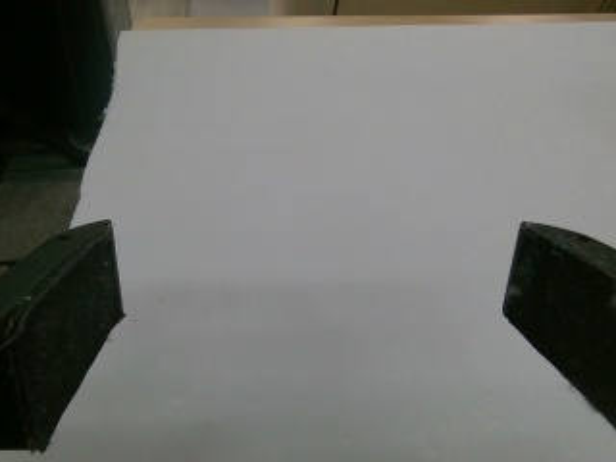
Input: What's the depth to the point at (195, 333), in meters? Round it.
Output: about 0.18 meters
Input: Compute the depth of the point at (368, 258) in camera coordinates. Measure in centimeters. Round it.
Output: about 22 centimeters
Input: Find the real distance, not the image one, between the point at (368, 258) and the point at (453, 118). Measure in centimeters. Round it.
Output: about 18 centimeters
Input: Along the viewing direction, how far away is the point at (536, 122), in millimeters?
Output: about 343 millimeters
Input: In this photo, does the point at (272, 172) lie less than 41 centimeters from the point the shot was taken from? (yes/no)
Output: yes
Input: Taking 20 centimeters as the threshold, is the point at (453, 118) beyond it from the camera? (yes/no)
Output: yes
